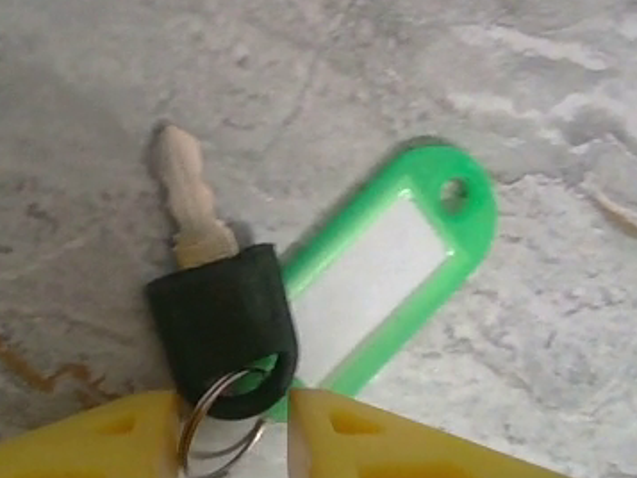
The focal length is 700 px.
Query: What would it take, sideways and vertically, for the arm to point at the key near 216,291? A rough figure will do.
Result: Left: 0 centimetres / up: 2 centimetres.
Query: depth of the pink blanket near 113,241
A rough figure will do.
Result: No pink blanket visible.
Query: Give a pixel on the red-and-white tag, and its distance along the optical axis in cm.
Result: No red-and-white tag in this image.
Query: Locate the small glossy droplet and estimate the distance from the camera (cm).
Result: No small glossy droplet visible.
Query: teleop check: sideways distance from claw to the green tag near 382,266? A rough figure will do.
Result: Right: 2 centimetres.
